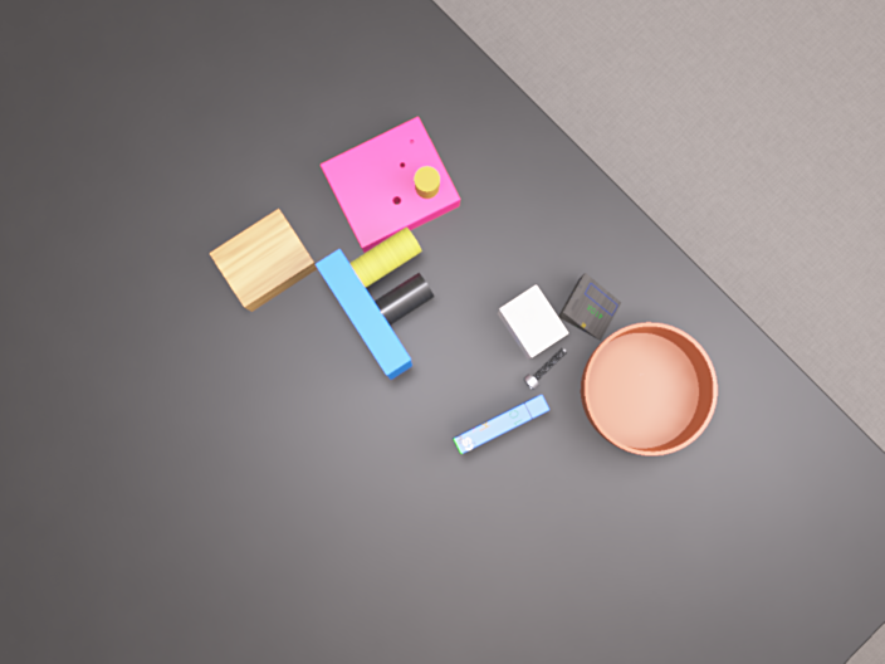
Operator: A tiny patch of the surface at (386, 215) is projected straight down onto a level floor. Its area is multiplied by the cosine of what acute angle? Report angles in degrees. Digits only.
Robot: 0
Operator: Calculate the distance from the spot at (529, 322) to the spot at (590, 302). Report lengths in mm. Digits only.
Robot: 63
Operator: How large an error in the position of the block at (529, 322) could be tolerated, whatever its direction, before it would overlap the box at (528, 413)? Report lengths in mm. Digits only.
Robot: 36
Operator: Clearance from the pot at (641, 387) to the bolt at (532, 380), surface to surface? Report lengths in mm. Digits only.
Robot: 21
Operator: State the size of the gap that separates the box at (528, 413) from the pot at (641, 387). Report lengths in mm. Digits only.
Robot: 35
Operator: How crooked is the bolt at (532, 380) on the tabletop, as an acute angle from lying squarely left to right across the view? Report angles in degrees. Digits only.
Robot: 44
